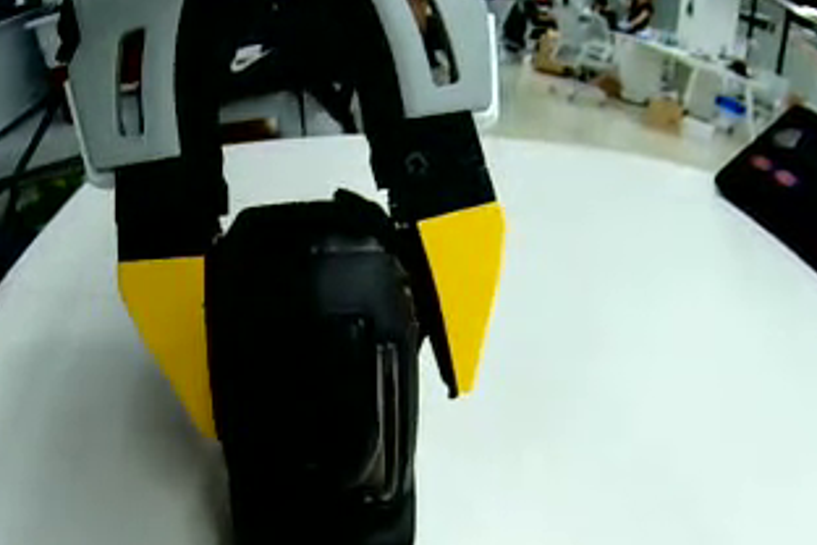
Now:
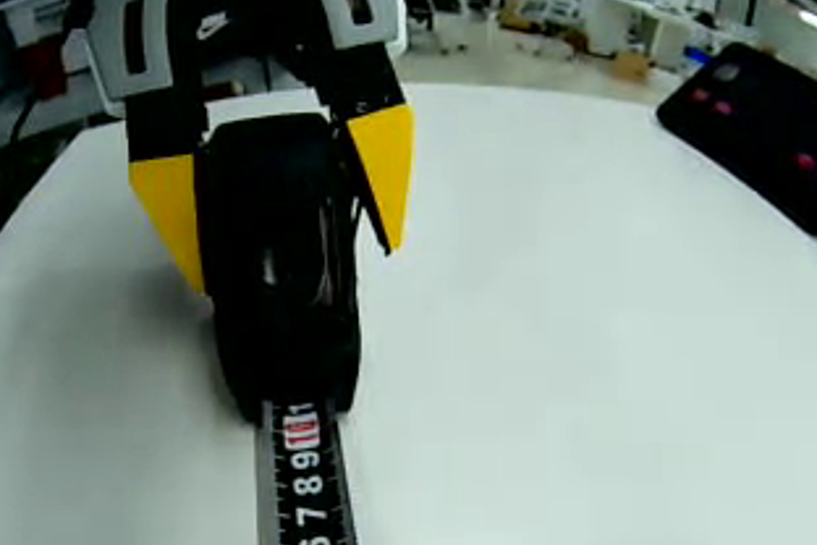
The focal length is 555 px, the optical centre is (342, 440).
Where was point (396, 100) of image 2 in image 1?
[484, 196]
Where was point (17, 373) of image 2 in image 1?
[2, 475]
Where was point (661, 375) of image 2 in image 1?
[741, 526]
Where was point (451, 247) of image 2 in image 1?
[513, 351]
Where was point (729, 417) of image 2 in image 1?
out of view
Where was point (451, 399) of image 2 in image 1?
out of view
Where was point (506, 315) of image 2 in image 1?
[577, 448]
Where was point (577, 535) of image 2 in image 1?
out of view
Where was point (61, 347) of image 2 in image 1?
[53, 448]
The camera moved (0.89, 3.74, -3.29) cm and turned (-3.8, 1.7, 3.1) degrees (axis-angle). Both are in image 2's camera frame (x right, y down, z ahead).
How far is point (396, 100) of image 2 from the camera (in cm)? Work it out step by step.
Same point in image 1: (484, 196)
Lens distortion: too large to triangulate
Depth by eye ≈ 14.9 cm
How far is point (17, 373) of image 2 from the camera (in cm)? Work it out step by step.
Same point in image 1: (2, 475)
Lens distortion: too large to triangulate
Depth by eye ≈ 21.1 cm
